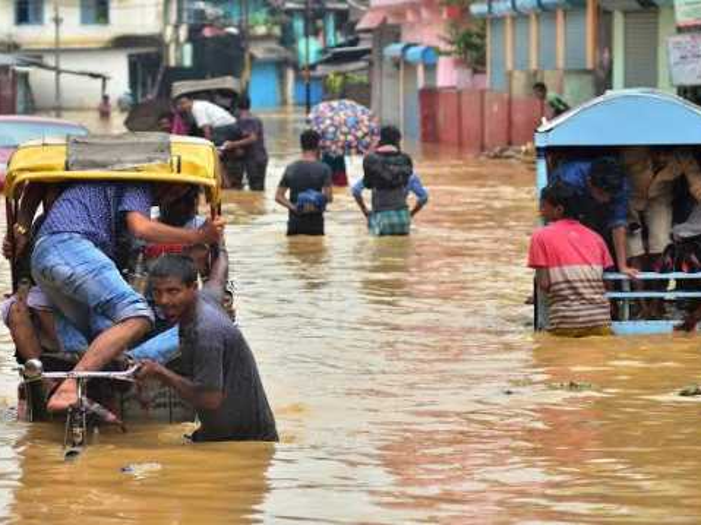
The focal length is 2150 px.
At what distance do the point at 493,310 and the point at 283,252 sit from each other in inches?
217

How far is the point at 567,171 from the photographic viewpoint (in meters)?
14.7

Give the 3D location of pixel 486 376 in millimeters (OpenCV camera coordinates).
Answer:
(796, 668, 12613)

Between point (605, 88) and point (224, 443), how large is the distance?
30.1m

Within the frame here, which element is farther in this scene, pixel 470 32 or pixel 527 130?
pixel 470 32

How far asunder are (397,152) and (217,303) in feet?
39.3

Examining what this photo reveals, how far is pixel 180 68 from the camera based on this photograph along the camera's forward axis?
7967cm

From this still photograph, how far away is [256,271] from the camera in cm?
1947

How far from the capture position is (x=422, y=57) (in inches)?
2281

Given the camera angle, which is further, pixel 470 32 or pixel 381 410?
pixel 470 32

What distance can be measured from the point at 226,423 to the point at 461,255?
11.4 metres

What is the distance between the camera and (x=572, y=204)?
14.5 m

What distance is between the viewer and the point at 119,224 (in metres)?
10.5

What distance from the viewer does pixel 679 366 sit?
12.9 meters

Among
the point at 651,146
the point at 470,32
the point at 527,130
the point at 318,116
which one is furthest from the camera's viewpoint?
the point at 470,32

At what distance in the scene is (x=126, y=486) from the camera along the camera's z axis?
8973 mm

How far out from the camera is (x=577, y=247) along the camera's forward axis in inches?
551

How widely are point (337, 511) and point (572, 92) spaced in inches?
1261

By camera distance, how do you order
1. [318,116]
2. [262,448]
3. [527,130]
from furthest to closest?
1. [527,130]
2. [318,116]
3. [262,448]

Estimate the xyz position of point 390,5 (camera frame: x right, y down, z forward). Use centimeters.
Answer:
(118, -772, 6465)

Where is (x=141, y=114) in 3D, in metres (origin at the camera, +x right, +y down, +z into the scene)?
(-4.83, -3.41, 49.69)

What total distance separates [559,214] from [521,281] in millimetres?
4303

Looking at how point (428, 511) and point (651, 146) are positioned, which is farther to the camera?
point (651, 146)
